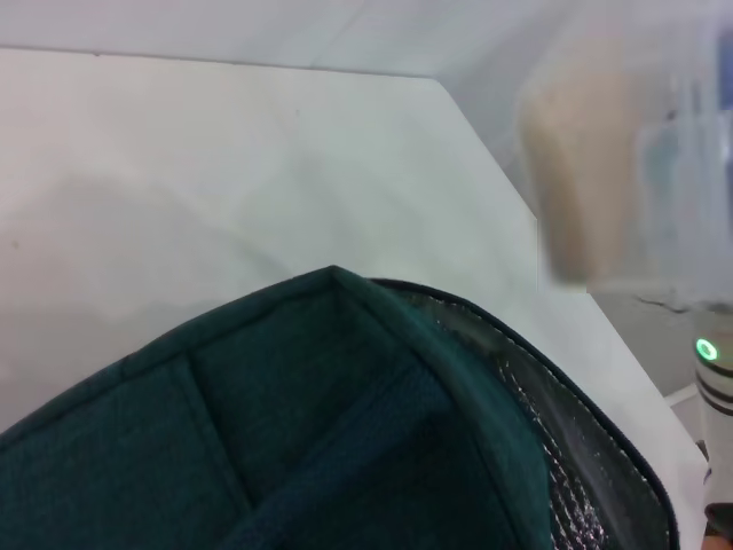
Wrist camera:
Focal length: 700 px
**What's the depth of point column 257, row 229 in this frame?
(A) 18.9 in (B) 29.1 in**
(A) 18.9 in

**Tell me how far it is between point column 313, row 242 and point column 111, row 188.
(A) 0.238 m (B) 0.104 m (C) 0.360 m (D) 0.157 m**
(D) 0.157 m

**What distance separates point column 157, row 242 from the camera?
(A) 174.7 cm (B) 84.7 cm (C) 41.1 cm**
(C) 41.1 cm

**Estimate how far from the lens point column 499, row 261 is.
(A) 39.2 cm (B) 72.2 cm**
(B) 72.2 cm

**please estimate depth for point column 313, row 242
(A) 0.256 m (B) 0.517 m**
(B) 0.517 m

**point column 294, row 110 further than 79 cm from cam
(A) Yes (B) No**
(B) No

